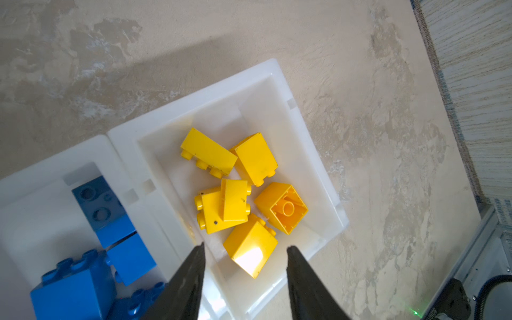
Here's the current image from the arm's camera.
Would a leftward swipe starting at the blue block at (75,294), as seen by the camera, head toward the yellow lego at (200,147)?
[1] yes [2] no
[2] no
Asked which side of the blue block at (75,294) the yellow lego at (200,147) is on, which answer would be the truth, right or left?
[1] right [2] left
[1] right
